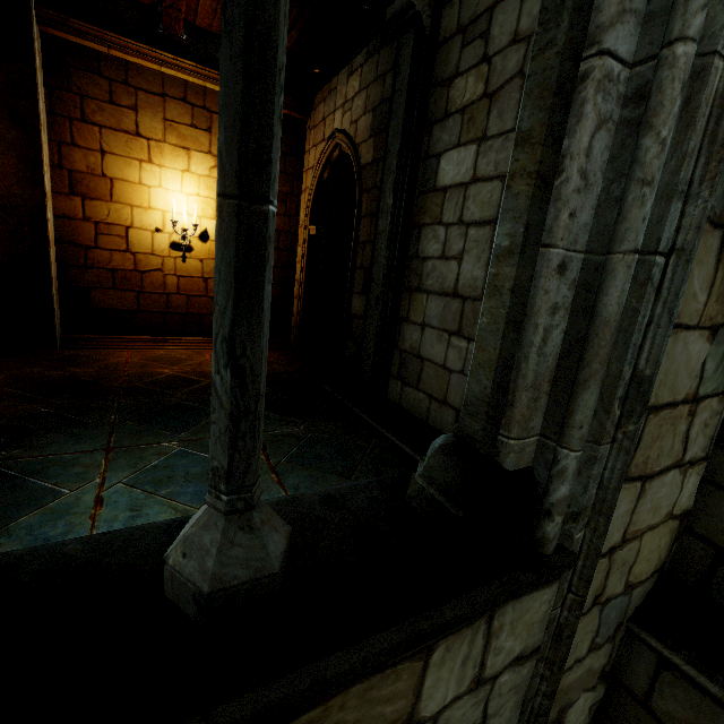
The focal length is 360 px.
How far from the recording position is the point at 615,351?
127cm

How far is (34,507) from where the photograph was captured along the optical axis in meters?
2.39

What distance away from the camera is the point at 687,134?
1.11 meters

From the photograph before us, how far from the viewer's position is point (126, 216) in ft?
19.9

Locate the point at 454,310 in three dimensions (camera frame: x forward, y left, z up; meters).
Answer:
(3.73, -0.95, 0.53)

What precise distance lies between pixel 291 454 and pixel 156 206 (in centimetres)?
534

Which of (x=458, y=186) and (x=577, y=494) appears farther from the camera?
(x=458, y=186)

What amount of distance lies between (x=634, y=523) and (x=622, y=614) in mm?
695

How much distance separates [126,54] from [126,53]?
0.05ft

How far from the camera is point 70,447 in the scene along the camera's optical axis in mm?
3137

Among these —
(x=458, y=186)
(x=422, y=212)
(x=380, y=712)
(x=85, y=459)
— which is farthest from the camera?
(x=422, y=212)

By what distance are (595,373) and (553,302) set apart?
0.91 ft

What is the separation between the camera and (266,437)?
3.76m

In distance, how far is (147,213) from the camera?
6207mm

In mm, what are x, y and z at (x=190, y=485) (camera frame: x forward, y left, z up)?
(2814, 1332, -963)

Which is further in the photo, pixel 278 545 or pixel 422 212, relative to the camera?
pixel 422 212

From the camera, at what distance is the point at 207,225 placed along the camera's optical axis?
21.9ft

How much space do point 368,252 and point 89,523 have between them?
13.9 feet

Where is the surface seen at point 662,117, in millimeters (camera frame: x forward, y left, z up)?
(1051, -872, 711)

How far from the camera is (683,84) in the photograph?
3.40 feet

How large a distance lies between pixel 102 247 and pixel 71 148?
1.44 meters

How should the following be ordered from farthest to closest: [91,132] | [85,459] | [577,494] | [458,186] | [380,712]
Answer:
[91,132]
[458,186]
[85,459]
[577,494]
[380,712]

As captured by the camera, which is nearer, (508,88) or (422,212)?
(508,88)
